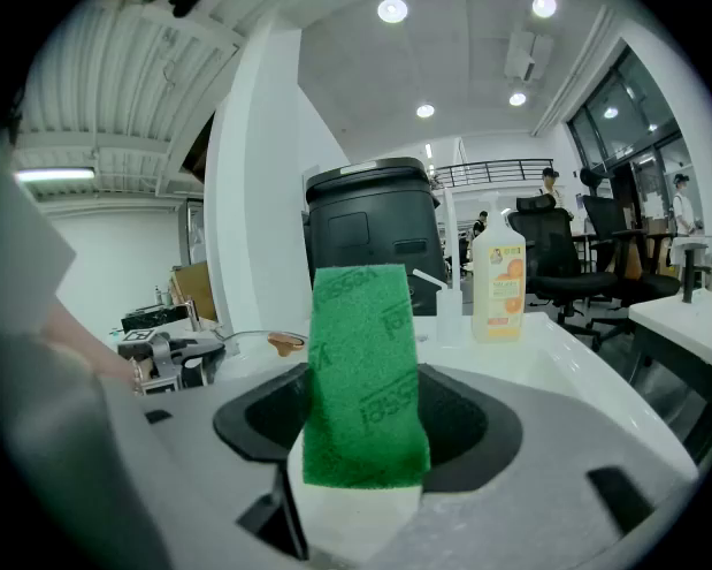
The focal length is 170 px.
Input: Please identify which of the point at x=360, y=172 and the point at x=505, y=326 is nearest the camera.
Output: the point at x=505, y=326
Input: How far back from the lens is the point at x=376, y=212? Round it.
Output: 0.60 metres
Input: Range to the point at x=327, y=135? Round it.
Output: 2.47 metres
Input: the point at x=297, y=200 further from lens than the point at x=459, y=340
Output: yes
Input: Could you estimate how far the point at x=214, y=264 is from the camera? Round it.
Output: 1.05 metres
